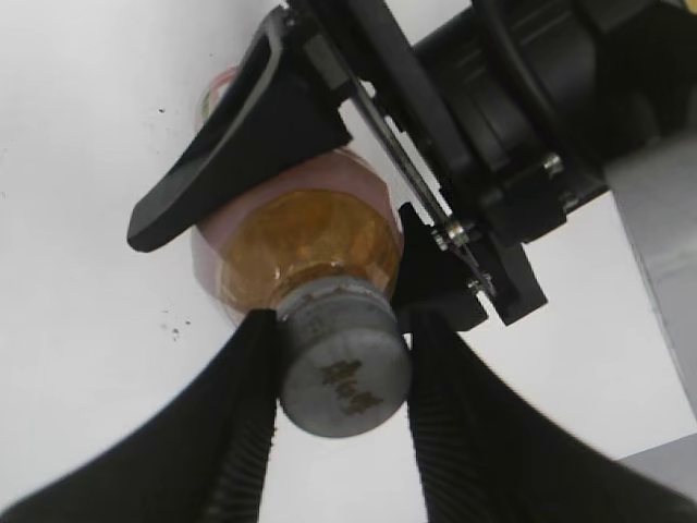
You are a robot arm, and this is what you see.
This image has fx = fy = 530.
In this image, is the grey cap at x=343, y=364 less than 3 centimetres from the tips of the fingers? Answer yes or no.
Yes.

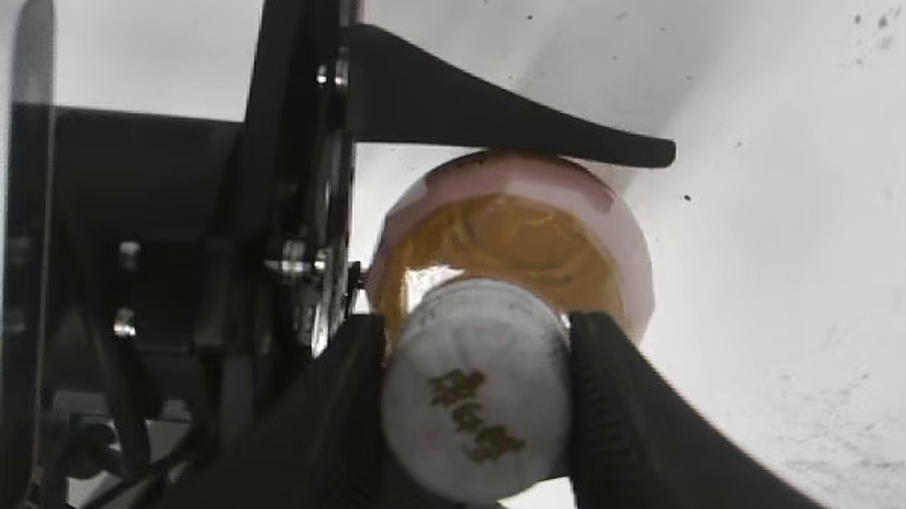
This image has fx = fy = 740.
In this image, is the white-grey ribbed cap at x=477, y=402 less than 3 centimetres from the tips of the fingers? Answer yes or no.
Yes.

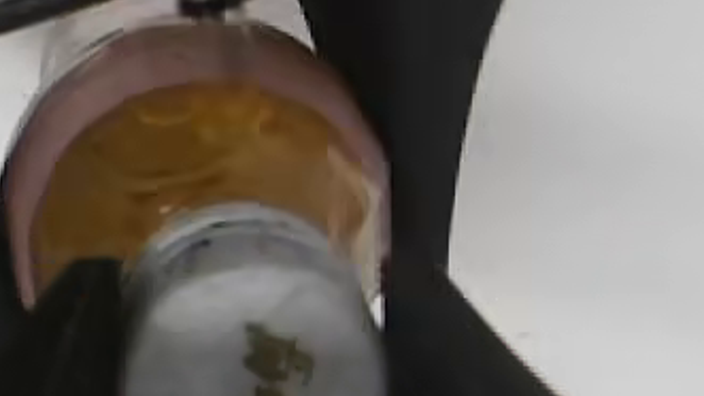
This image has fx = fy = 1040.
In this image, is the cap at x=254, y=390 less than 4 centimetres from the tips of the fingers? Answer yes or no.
Yes.

